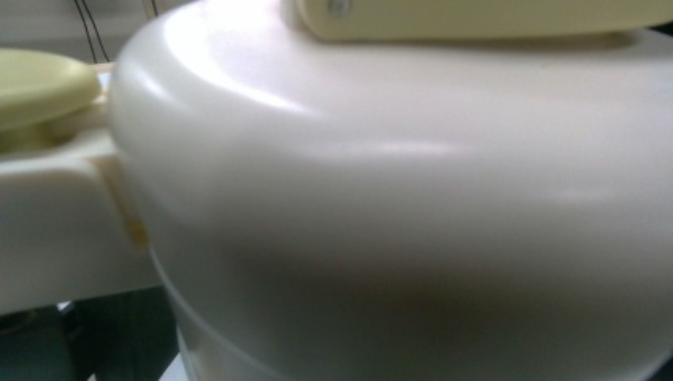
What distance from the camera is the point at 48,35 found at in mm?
1064

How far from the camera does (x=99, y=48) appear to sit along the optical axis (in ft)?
3.801

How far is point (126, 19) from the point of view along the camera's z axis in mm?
1176
